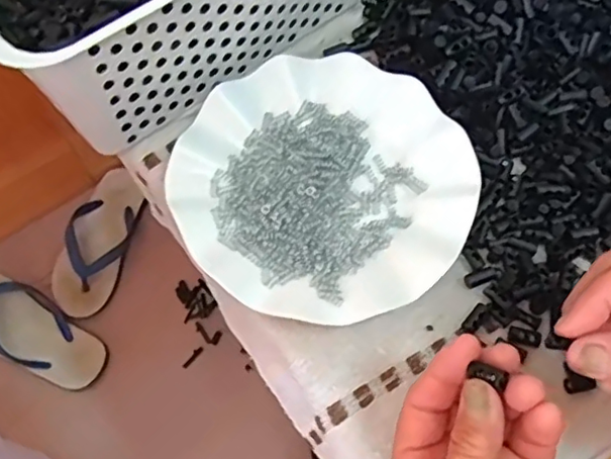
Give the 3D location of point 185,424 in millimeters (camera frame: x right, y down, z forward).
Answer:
(-168, 273, 835)

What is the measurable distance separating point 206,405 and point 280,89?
1.893 feet

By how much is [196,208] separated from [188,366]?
545mm

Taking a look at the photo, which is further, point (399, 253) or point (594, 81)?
point (594, 81)

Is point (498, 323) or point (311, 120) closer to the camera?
point (498, 323)

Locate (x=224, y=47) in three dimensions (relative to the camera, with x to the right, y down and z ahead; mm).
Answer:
(-52, -117, 382)

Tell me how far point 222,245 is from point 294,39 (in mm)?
169

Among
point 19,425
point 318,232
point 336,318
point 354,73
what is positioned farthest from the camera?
point 19,425

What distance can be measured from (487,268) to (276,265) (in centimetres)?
13.0

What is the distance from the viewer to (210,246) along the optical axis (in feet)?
1.152

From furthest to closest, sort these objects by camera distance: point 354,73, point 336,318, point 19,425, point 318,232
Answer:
point 19,425 > point 354,73 > point 318,232 > point 336,318

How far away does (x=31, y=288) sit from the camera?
849 millimetres

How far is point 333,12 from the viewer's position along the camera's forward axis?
43.6 centimetres

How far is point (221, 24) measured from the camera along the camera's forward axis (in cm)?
36.1

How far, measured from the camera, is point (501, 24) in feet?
1.300

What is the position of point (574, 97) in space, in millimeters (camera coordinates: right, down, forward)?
(186, -91, 402)

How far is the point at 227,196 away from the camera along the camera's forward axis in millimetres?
372

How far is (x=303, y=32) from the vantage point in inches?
16.87

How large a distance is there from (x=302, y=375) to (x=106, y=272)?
595 mm

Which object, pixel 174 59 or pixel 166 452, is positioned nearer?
pixel 174 59

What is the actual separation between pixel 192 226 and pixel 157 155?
73 millimetres

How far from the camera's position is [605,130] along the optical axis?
1.276 ft

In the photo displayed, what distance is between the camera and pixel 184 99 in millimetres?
396
